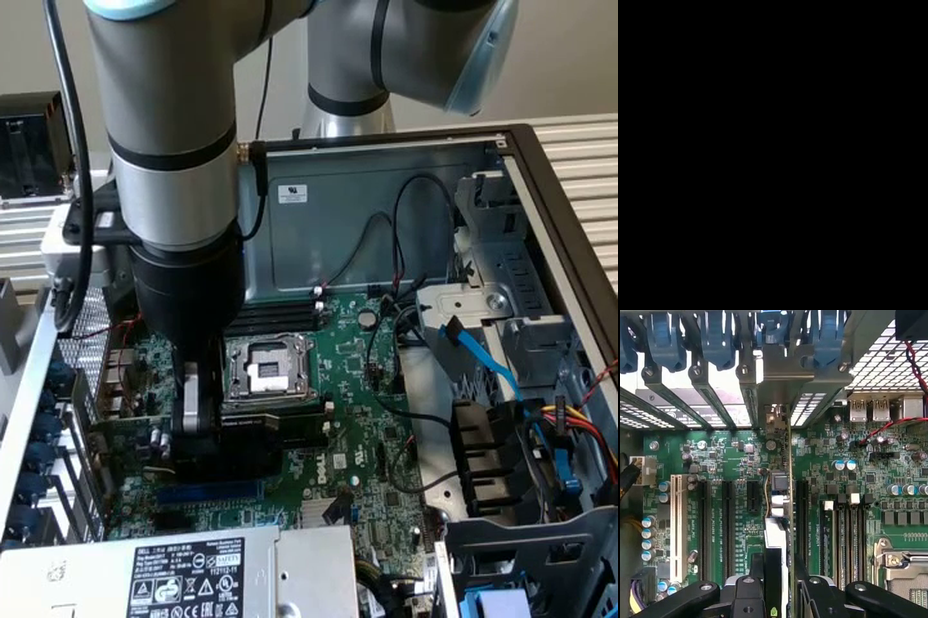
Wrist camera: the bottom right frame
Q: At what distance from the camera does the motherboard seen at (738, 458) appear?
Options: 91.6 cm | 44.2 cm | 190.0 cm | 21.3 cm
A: 21.3 cm
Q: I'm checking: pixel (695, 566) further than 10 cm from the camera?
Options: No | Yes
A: Yes
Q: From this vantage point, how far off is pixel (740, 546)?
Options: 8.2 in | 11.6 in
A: 8.2 in
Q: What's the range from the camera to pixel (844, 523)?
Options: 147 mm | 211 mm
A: 211 mm
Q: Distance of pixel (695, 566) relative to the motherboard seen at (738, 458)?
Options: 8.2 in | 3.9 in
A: 3.9 in
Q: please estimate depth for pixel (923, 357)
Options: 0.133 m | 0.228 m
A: 0.133 m
